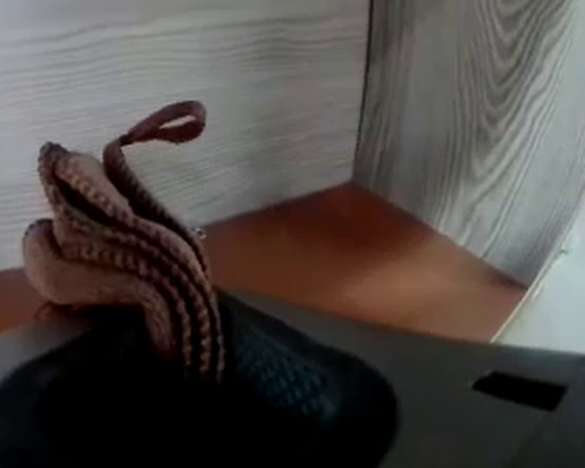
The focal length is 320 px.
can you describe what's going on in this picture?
a brown textured cloth with a little loop is bunched up at a dark gripper in the foreground. behind it is a reddish-brown surface in a corner, with pale grey wood-grain panels rising around it. the picture is a bit blurry and the lower part is quite dark.

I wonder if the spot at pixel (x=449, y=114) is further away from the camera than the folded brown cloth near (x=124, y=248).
Yes.

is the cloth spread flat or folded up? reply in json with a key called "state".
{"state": "folded up"}

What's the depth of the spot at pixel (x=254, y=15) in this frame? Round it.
5 in.

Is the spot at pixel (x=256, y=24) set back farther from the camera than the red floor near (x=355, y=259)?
No.

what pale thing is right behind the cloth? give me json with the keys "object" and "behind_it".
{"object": "cloth", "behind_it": "grey wood-grain panel"}

